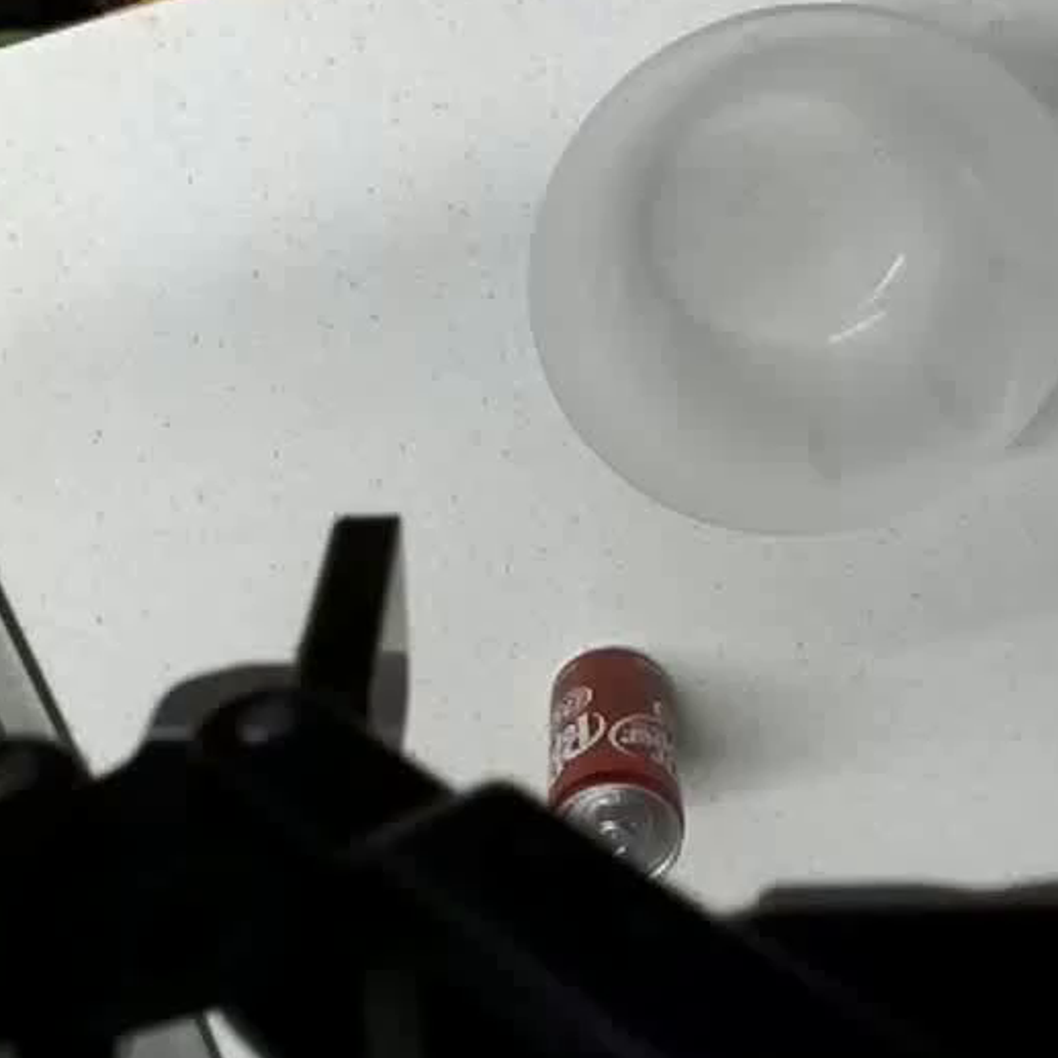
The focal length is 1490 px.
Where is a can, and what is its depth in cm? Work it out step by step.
Position in the image: (614, 721)
Edge pixels: (549, 760), (676, 760)
Span in pixels = 676 - 549 = 127 px
Physical span ≈ 5.3 cm
Depth = focal length × physical span / span in pixels = 1490 × 5.3 / 127 = 62.2 cm
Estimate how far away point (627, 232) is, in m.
0.597
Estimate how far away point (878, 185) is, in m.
0.606
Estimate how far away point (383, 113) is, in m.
0.601
